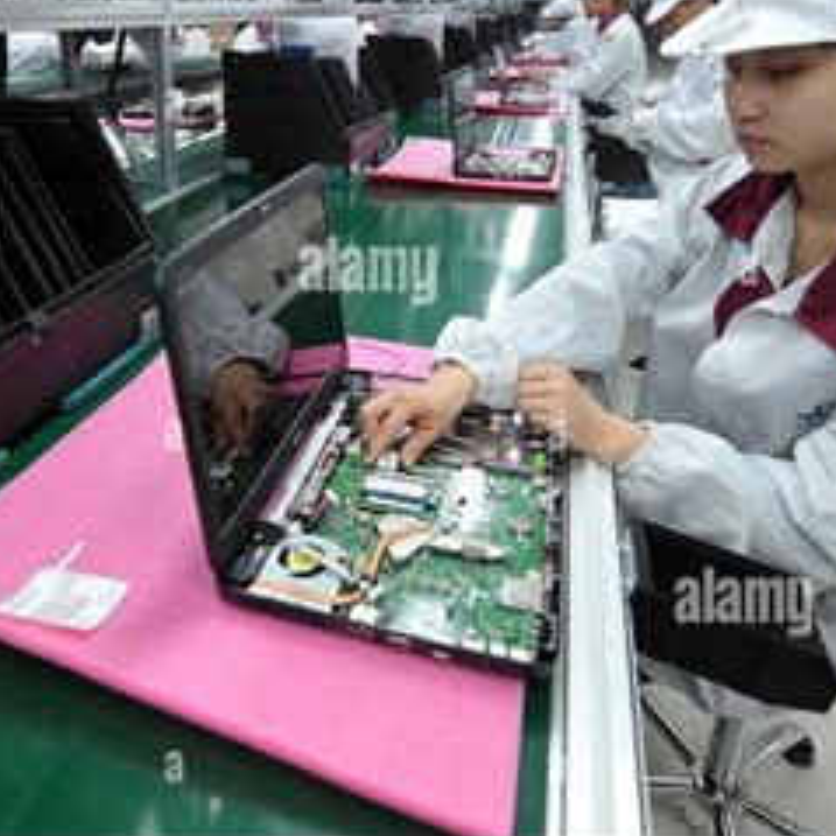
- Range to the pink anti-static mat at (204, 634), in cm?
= 60.8
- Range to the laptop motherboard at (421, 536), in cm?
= 66.9
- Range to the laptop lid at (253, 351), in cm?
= 71.3
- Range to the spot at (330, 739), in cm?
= 53.7
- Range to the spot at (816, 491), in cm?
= 76.3
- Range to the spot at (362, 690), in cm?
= 57.1
